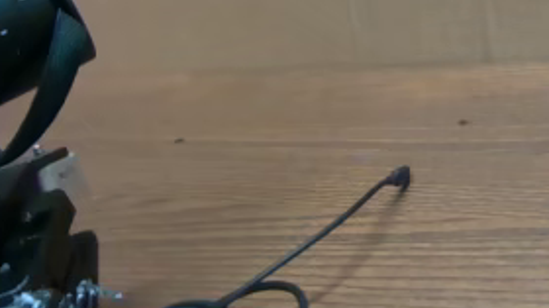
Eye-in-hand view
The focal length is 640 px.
The camera sees the surface at (353,283) at a depth of 15.5 inches.
In this photo, of the surface at (334,165) and the surface at (363,303), the more distant one is the surface at (334,165).
Along the camera's viewing axis, the surface at (379,67) is 26.8 inches out.
The z-distance from the camera to the surface at (379,159) is 20.1 inches.
As the crow flies, the surface at (363,303) to the surface at (334,165) is 6.6 inches.
The image puts the surface at (349,128) at a depth of 22.5 inches.
